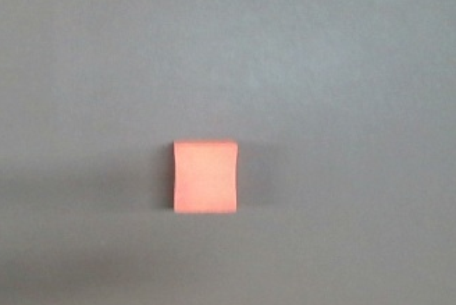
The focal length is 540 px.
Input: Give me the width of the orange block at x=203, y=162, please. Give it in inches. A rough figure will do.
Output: 2 inches
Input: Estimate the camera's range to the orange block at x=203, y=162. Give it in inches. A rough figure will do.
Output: 21 inches
